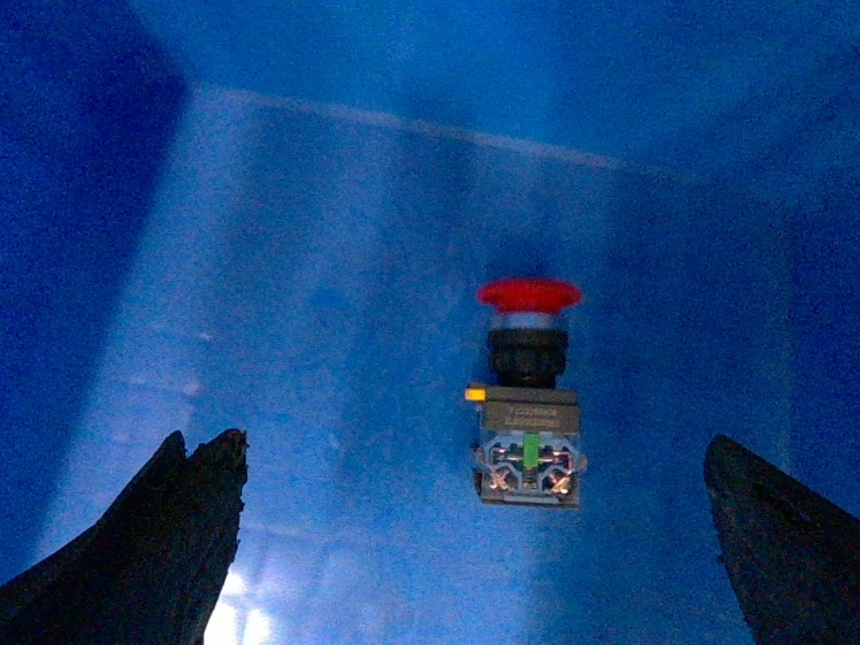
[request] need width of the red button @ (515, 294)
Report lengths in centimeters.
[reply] 1.3 cm
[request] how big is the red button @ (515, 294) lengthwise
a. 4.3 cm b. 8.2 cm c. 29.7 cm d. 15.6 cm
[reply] a.
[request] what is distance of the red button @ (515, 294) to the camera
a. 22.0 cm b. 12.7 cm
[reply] a.
